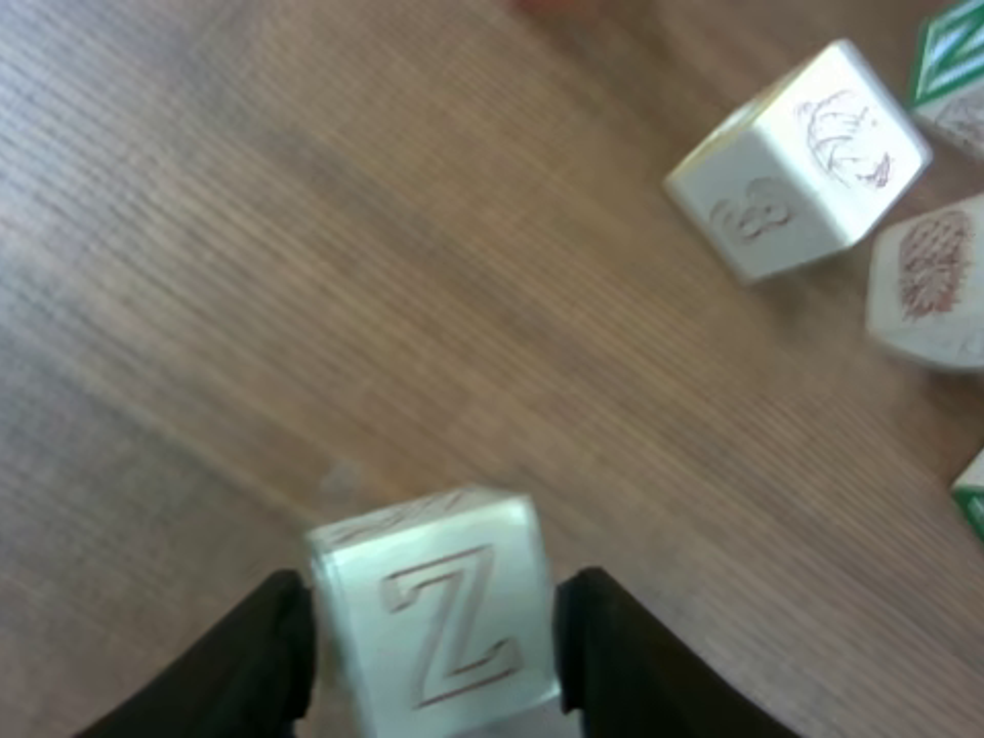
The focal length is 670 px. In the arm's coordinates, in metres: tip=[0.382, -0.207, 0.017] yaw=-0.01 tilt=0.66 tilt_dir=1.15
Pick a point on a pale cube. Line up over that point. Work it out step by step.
Pale cube: at (982, 267)
Spot straight below the gripper: (439, 606)
Offset right in the picture ≈ 0.114 m
Offset up in the picture ≈ 0.060 m
Picture right, in the arm's axes = (cos(yaw), sin(yaw)) = (cos(-0.01), sin(-0.01)) = (1.000, -0.010)
Picture up, in the arm's axes = (-sin(yaw), cos(yaw)) = (0.010, 1.000)
Move = offset right × picture right + offset up × picture up = 0.114 × (1.000, -0.010) + 0.060 × (0.010, 1.000) = (0.115, 0.059) m
Target = tip + move = (0.382, -0.207) + (0.115, 0.059) = (0.497, -0.148) m
Distance to move = √(0.115² + 0.059²) = 0.129 m
Already lined up (within 0.02 m)? 0.129 ≥ 0.02, so no
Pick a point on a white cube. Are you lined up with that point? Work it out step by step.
White cube: at (792, 181)
Spot straight below the gripper: (439, 606)
Offset right in the picture ≈ 0.066 m
Offset up in the picture ≈ 0.072 m
Picture right, in the arm's axes = (cos(yaw), sin(yaw)) = (cos(-0.01), sin(-0.01)) = (1.000, -0.010)
Picture up, in the arm's axes = (-sin(yaw), cos(yaw)) = (0.010, 1.000)
Move = offset right × picture right + offset up × picture up = 0.066 × (1.000, -0.010) + 0.072 × (0.010, 1.000) = (0.067, 0.071) m
Target = tip + move = (0.382, -0.207) + (0.067, 0.071) = (0.449, -0.136) m
Distance to move = √(0.067² + 0.071²) = 0.098 m
Lined up (within 0.02 m)? 0.098 ≥ 0.02, so no
